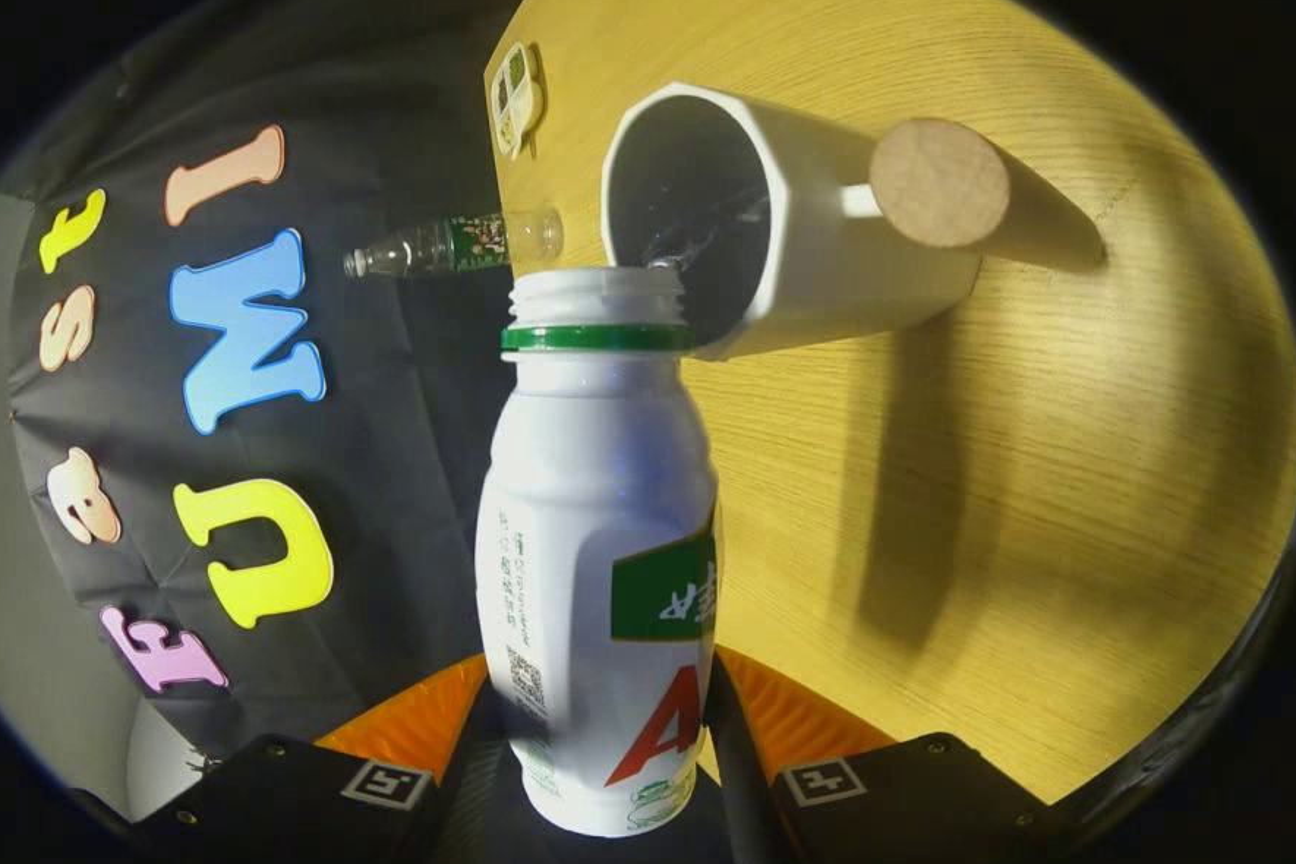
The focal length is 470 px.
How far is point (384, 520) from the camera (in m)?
0.74
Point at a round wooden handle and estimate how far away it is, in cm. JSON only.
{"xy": [962, 196], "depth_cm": 3.9}
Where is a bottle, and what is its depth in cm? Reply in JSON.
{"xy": [598, 545], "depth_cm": 8.3}
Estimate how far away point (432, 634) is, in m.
0.79
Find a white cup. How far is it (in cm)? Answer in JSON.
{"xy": [781, 299], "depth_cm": 8.6}
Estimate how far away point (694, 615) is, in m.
0.09
